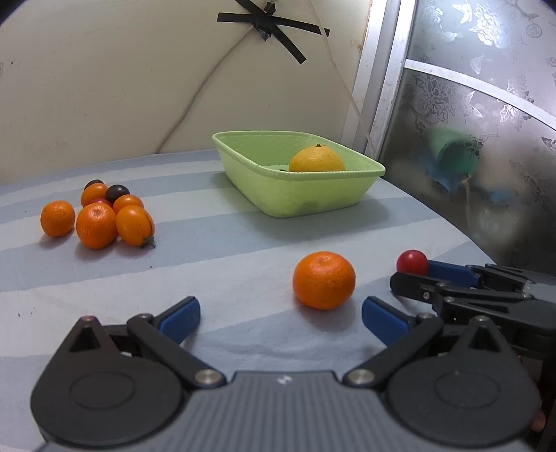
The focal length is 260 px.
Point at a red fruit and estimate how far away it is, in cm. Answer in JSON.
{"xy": [412, 261], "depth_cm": 19.5}
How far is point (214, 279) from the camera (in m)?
0.17
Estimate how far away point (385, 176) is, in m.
0.58
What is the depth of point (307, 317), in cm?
16.2
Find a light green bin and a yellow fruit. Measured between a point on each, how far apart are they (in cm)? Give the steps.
Light green bin: pixel (292, 193), depth ~ 23.0 cm
Yellow fruit: pixel (319, 157), depth ~ 26.3 cm
Gap in the image plane ~ 5.4 cm
Depth gap = 26.3 - 23.0 = 3.3 cm
Distance = sqrt(gap in the image plane**2 + depth gap**2) = sqrt(5.4**2 + 3.3**2) = 6.3 cm
